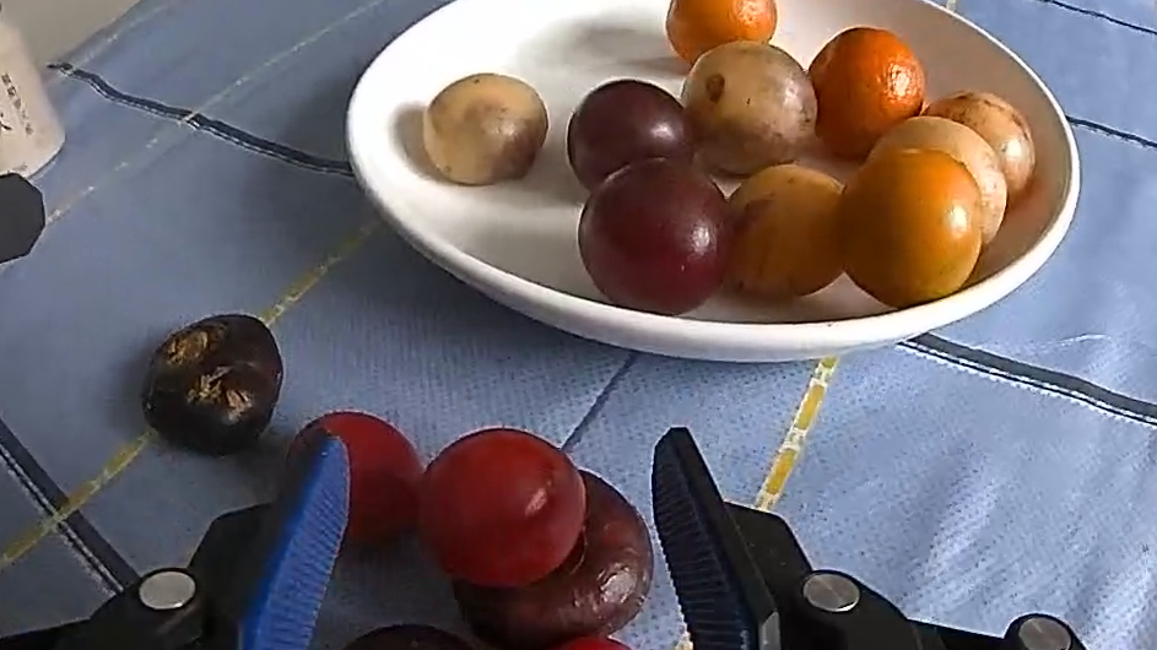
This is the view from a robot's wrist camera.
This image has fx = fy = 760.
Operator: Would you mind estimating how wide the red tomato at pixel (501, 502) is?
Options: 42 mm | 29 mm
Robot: 29 mm
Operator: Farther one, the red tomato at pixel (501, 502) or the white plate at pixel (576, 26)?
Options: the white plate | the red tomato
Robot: the white plate
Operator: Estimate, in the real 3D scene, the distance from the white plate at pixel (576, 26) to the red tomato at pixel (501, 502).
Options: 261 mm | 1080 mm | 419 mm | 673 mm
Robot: 261 mm
